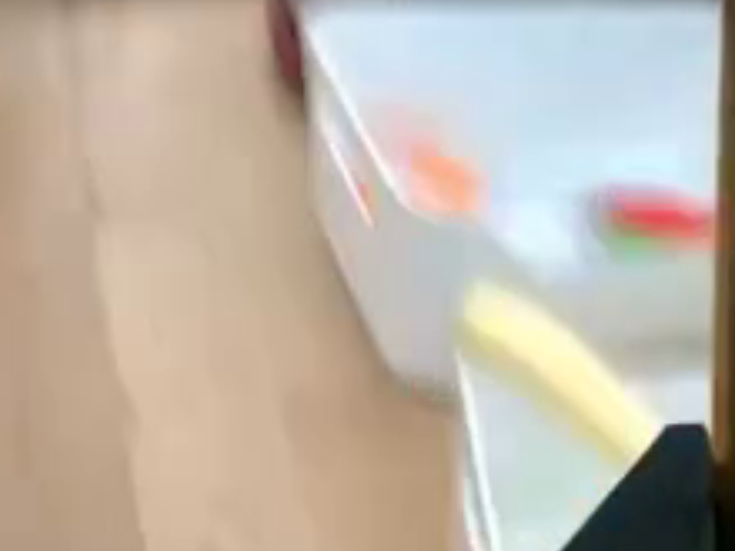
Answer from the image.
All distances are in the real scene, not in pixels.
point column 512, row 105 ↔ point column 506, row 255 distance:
0.141 metres
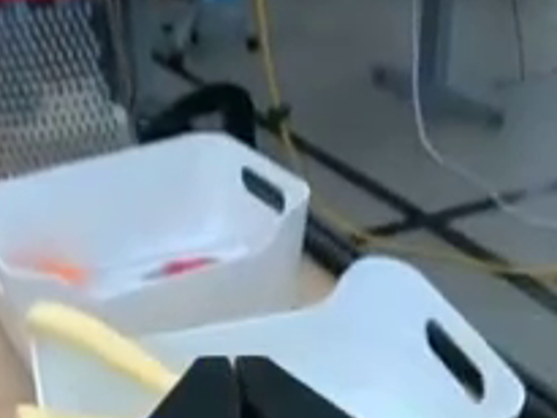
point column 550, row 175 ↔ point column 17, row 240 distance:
2.392 metres
